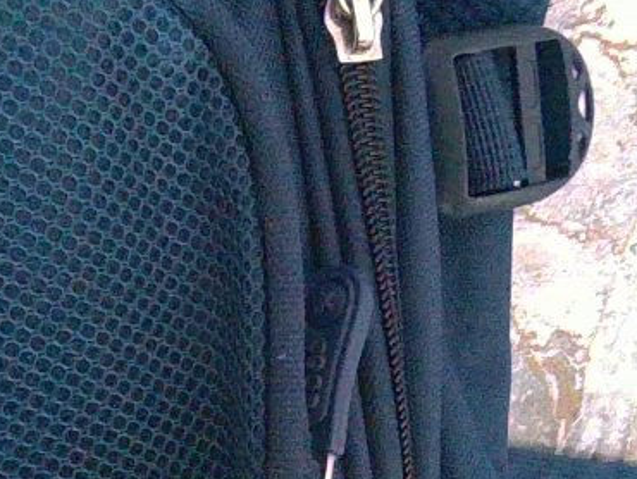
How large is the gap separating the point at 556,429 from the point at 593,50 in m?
0.12

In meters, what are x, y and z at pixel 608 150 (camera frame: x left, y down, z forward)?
(-0.088, -0.027, 0.218)

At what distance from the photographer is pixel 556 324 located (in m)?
0.21

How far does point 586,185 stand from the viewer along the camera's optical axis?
215 millimetres

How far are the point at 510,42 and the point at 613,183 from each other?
86mm

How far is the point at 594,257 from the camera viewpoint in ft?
0.72

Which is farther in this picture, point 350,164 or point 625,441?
point 625,441

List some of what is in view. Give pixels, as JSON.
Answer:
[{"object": "buckle", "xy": [510, 118]}]

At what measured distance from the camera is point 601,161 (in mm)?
217

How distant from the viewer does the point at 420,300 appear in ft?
0.46

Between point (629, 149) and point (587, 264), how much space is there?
0.04 meters

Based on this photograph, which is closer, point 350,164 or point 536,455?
point 350,164

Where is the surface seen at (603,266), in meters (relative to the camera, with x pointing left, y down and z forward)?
(-0.090, 0.009, 0.221)

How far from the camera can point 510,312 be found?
192mm

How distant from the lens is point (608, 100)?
216 mm

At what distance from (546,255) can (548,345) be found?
2.8cm

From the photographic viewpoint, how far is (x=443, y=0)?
161mm
